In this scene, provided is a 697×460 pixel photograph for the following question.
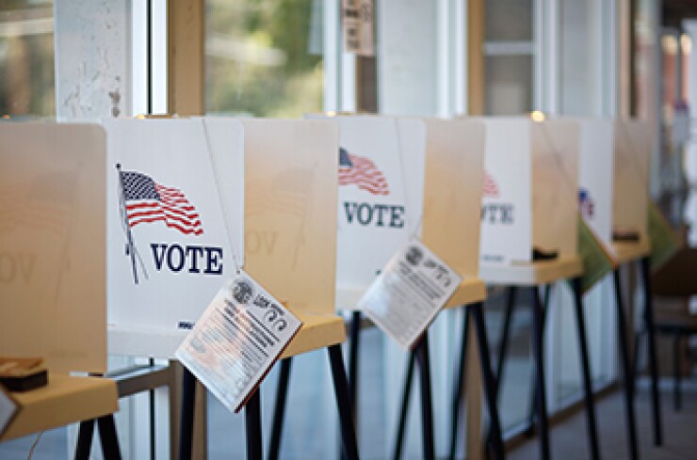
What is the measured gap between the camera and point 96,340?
1646mm

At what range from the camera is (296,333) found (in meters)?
1.74

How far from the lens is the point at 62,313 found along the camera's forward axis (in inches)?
64.7

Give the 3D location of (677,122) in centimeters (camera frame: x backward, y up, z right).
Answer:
(-804, 77, 237)

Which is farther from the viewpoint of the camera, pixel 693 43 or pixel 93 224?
pixel 693 43

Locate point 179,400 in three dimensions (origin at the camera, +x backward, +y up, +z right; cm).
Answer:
(-252, -38, -38)

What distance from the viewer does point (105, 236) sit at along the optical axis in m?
1.67

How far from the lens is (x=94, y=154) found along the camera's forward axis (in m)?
1.64

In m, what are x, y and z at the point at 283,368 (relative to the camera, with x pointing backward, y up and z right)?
(-2.66, -0.33, -0.15)

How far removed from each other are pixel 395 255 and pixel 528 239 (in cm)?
82

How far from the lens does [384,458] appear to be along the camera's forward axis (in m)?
3.60

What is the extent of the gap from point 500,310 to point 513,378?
1.06 feet

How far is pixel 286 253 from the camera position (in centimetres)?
202

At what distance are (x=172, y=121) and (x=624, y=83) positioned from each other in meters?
4.23

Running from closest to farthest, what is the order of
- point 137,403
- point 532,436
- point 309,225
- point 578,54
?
1. point 309,225
2. point 137,403
3. point 532,436
4. point 578,54

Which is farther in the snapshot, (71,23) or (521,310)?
(521,310)

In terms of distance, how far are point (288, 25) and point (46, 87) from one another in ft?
3.23

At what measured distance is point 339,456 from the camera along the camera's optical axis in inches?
128

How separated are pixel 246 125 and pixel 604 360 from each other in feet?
12.8

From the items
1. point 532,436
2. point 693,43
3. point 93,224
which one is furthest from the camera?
point 693,43

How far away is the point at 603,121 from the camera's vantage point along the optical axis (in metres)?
3.62

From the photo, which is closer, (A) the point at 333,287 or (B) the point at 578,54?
(A) the point at 333,287

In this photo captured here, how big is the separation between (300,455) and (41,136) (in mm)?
1780
